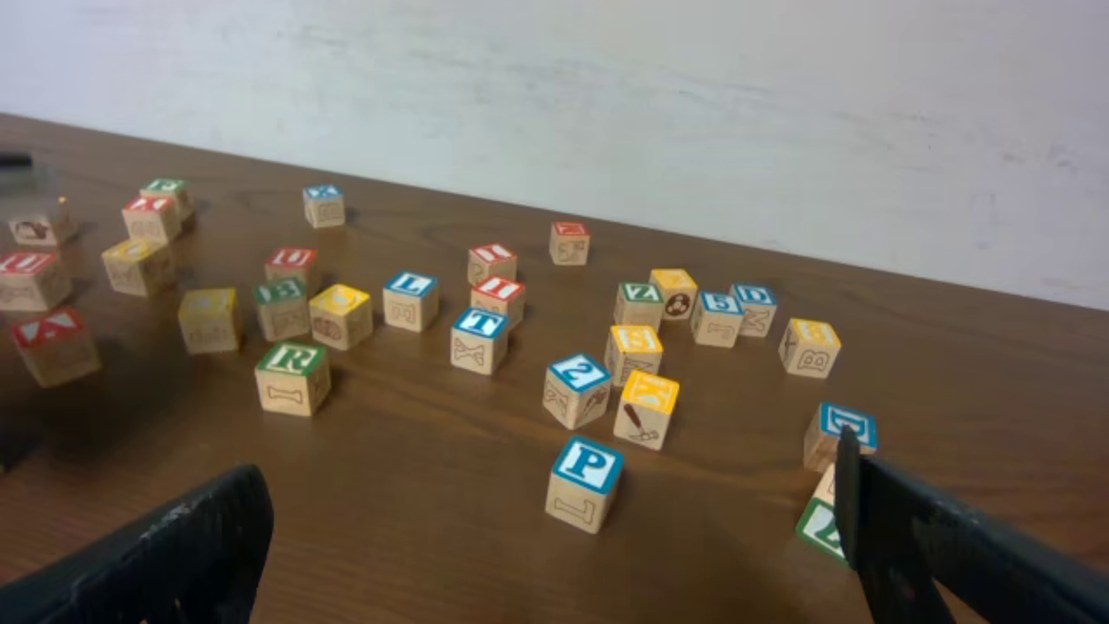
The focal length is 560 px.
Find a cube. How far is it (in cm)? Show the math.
Pixel: (586, 468)
Edge pixels: (566, 521), (599, 444)
Apparent span = √((599 - 566)² + (521 - 444)²) = 84 px
Physical span ≈ 4.1 cm
Depth = focal length × physical span / apparent span = 560 × 4.1 / 84 = 27.3 cm
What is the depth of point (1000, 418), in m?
0.398
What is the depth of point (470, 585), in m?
0.252
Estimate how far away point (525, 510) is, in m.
0.290
